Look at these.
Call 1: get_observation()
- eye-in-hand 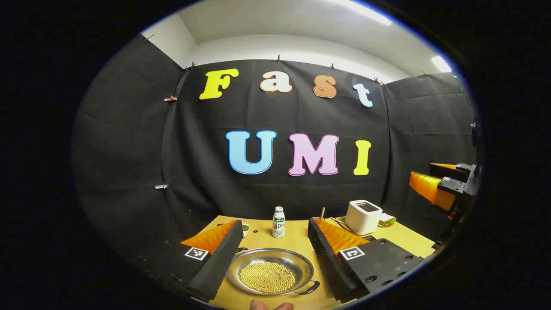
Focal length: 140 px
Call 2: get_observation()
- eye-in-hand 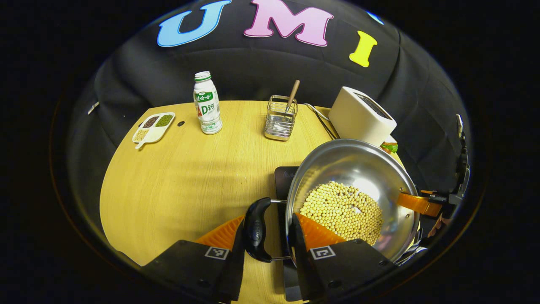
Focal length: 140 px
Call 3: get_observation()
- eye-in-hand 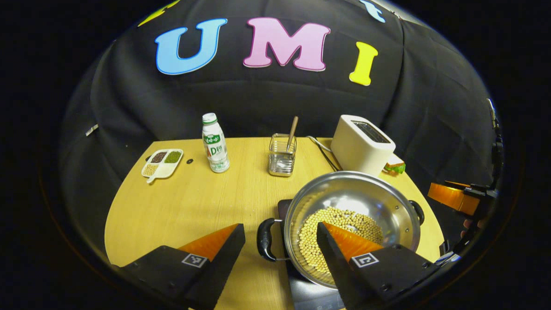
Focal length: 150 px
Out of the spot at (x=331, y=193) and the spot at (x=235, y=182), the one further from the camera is the spot at (x=235, y=182).
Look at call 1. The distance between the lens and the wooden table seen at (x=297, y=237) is 604 mm.
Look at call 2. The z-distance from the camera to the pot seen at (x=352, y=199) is 199 mm.
